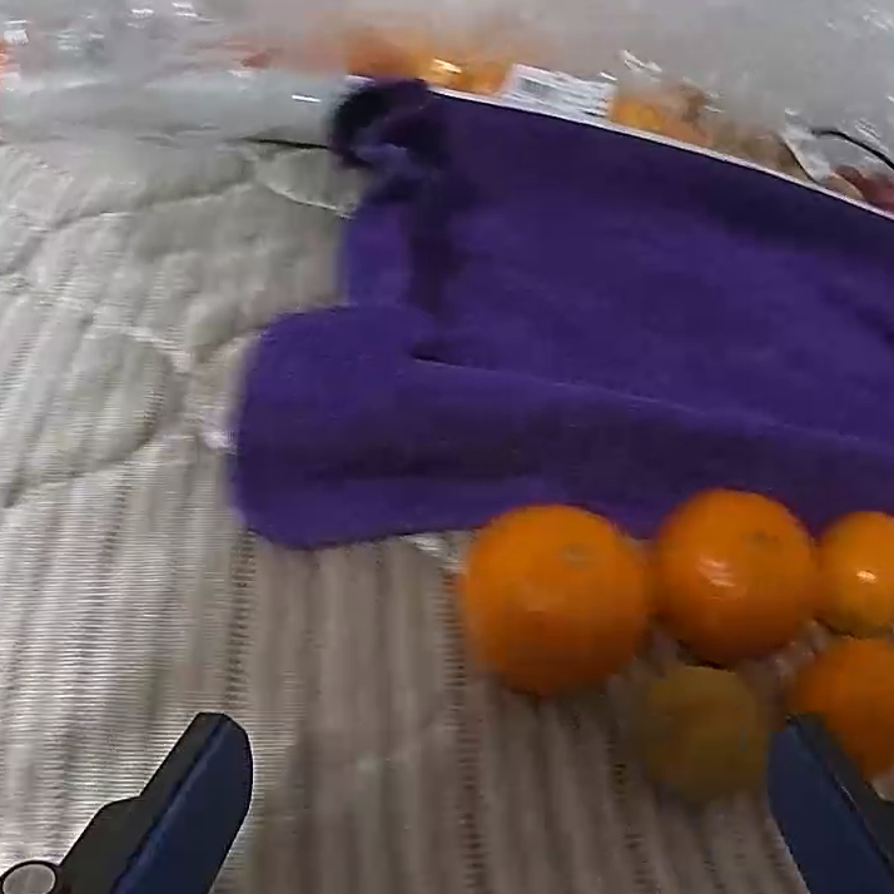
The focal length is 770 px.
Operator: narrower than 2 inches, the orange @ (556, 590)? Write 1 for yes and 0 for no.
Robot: 1
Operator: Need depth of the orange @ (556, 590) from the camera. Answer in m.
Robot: Approximately 0.148 metres.
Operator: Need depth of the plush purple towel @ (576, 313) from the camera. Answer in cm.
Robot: Its depth is about 25.9 centimetres.
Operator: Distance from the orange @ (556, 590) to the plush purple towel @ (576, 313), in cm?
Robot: approx 14.0 centimetres
